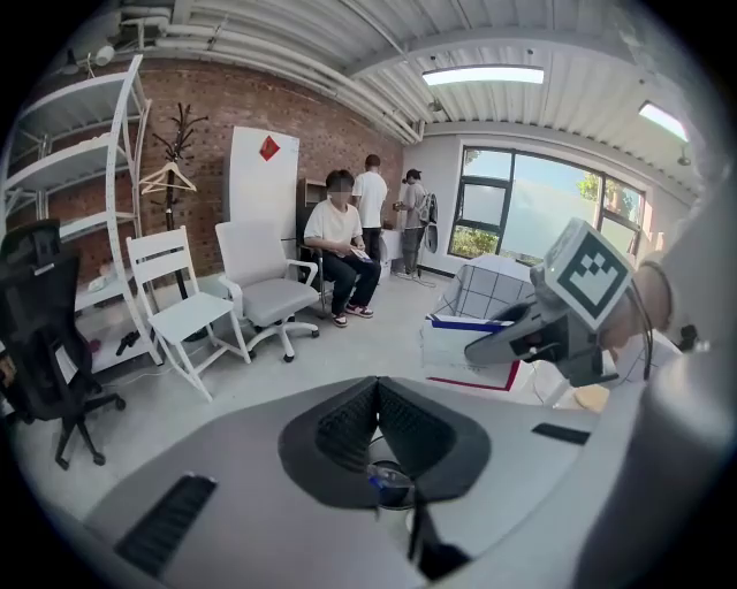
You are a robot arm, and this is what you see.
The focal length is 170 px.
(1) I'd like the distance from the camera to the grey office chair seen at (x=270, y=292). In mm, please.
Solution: It's about 1015 mm away.
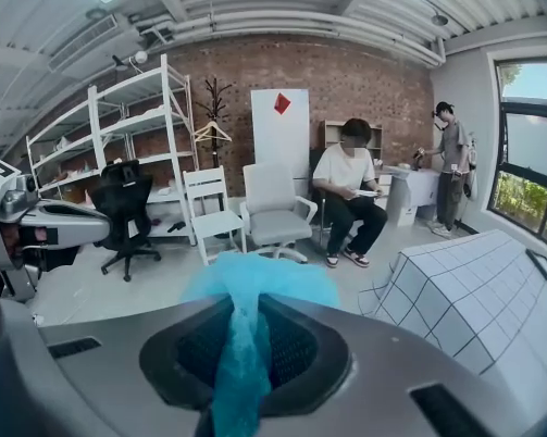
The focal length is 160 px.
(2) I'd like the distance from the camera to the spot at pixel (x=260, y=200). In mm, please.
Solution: It's about 1465 mm away.
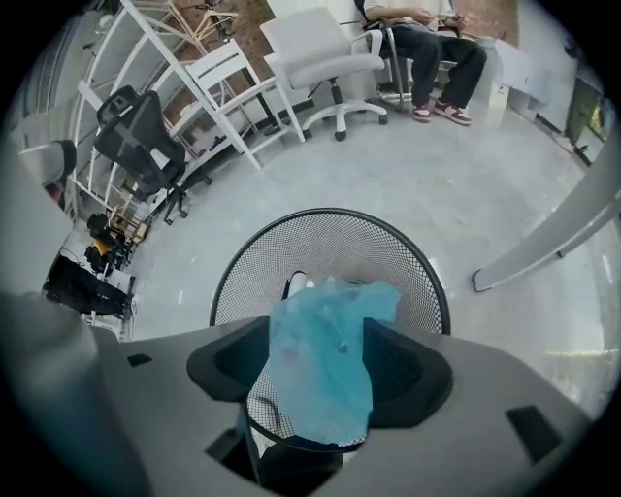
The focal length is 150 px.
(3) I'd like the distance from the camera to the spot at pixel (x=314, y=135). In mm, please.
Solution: It's about 836 mm away.
